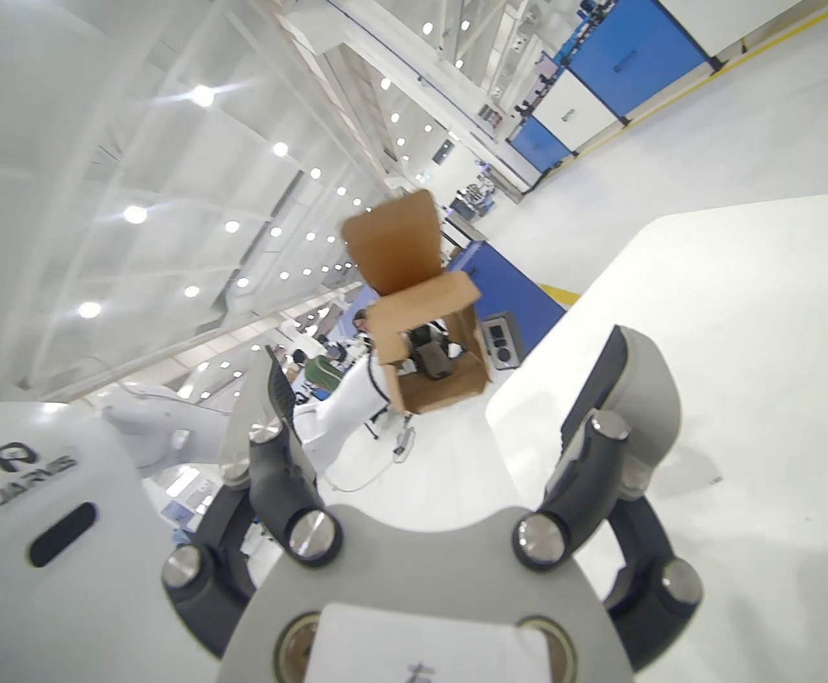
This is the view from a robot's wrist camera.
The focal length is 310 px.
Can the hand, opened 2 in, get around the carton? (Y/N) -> N
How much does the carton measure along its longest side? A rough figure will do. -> 6 in
